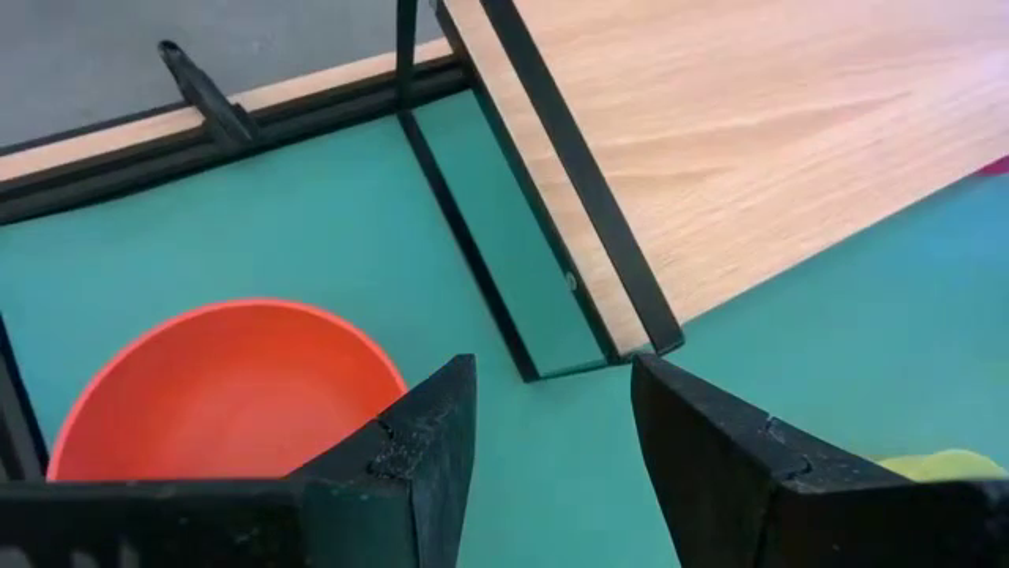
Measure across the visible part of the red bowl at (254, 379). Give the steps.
Actual size: about 13.6 cm
Edge pixels: (84, 392), (404, 386)
Apparent size = sqrt((404 - 84)^2 + (392 - 386)^2) = 320 px
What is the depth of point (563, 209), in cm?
18.3
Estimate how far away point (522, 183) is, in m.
0.200
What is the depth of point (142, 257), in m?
0.299
